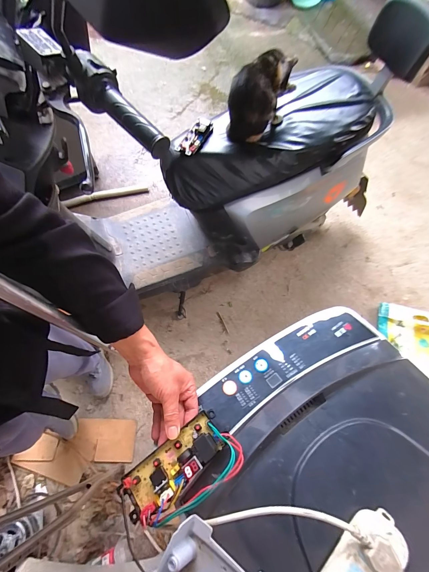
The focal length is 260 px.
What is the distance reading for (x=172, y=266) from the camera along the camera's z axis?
1.066 meters

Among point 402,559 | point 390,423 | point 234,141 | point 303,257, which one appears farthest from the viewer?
point 303,257

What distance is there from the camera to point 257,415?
1.360 ft

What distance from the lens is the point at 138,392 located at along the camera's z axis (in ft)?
3.656

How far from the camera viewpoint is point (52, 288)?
0.341 m

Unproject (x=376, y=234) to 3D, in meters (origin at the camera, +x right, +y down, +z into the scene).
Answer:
(0.921, -0.290, 1.495)

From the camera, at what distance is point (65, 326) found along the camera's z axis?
349mm

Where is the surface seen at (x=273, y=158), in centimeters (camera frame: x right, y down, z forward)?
(17.3, -37.5, 77.8)

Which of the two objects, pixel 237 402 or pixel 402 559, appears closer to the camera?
pixel 402 559

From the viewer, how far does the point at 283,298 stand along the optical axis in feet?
4.396

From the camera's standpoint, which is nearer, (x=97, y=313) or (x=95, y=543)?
(x=97, y=313)

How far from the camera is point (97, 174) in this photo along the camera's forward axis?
1.596 meters

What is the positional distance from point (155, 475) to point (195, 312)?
37.04 inches

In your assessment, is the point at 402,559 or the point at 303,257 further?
the point at 303,257

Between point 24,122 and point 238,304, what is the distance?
102.8 centimetres

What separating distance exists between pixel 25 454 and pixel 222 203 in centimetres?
116.1

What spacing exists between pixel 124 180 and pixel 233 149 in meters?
1.096

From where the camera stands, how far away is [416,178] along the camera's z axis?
1.708 meters

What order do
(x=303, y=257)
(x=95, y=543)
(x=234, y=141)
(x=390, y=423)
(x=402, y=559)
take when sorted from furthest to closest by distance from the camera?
(x=303, y=257) → (x=95, y=543) → (x=234, y=141) → (x=390, y=423) → (x=402, y=559)

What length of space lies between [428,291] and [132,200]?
1.694 meters

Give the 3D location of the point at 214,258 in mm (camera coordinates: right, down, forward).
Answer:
(1, -111, 1076)

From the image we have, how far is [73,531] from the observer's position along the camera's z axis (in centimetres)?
89.8

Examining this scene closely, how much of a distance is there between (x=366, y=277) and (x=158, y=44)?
1.449 metres
